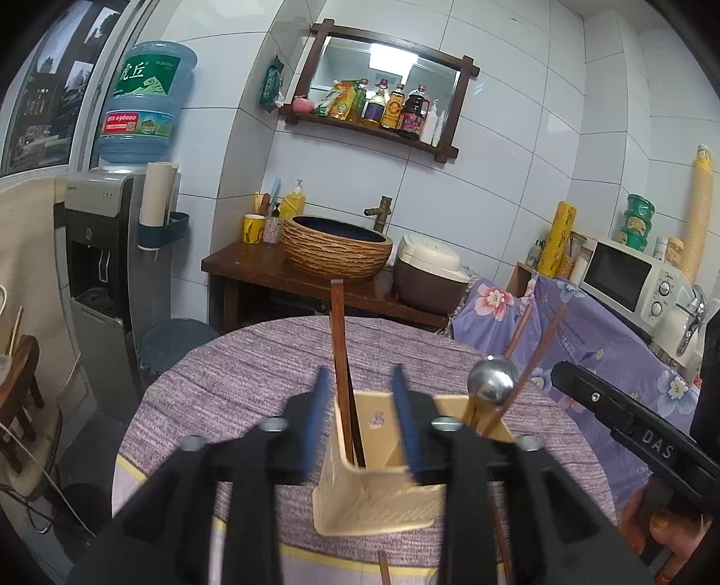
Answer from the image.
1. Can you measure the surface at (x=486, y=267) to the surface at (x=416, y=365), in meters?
~0.932m
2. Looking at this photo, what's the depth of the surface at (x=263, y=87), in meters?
Estimated at 0.678m.
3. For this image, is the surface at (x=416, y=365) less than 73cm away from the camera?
Yes.
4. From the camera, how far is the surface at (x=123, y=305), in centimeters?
57.6cm from the camera.
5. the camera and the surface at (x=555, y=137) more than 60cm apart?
Yes.
